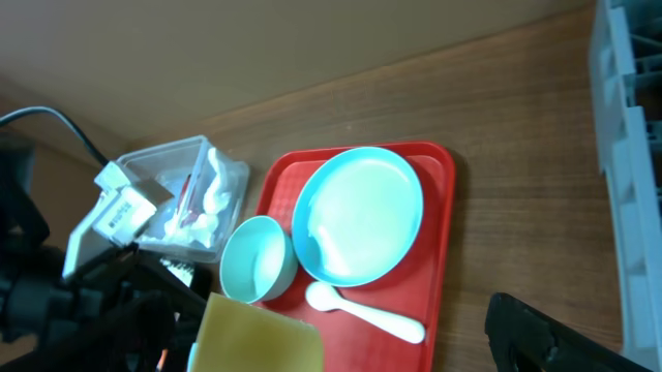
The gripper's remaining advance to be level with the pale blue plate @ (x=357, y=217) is 309 mm.
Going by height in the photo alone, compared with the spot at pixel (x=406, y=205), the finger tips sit lower.
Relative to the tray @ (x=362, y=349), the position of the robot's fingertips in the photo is higher.
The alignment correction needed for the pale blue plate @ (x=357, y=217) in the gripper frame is 37 mm to the right and 148 mm down.
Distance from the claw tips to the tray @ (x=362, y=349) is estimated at 309 mm.
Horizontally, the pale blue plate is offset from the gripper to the right.
